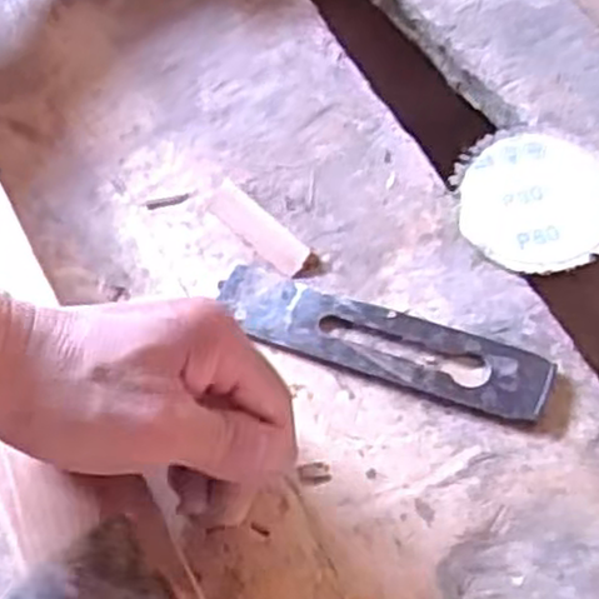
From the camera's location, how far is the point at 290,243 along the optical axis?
0.497m

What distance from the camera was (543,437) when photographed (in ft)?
1.397

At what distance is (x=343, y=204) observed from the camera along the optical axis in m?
0.516

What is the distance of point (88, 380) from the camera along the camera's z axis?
329mm

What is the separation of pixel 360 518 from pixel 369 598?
0.036 meters

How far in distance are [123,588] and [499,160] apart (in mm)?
314

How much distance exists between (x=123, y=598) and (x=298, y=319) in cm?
18.1

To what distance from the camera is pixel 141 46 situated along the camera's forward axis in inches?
23.64

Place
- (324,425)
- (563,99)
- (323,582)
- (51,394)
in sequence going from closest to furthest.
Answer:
(51,394)
(323,582)
(324,425)
(563,99)

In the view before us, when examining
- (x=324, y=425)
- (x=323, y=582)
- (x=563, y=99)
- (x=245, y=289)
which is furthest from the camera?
(x=563, y=99)

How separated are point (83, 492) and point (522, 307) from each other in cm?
23.5

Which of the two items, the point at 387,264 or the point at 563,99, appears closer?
the point at 387,264

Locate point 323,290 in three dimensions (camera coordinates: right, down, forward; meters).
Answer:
(0.012, -0.004, 0.481)

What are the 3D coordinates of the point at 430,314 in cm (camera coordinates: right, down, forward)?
(6.7, 0.8, 46.9)

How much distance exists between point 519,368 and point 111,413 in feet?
0.683

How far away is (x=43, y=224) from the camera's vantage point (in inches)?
20.73

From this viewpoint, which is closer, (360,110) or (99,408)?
(99,408)

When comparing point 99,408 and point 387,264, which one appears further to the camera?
point 387,264

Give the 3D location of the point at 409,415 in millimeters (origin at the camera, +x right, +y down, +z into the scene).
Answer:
(53, 56, 439)

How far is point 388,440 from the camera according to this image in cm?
43.3

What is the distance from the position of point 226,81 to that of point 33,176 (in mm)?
130

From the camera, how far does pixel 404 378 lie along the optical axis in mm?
448

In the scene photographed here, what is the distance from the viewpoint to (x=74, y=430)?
1.065 feet
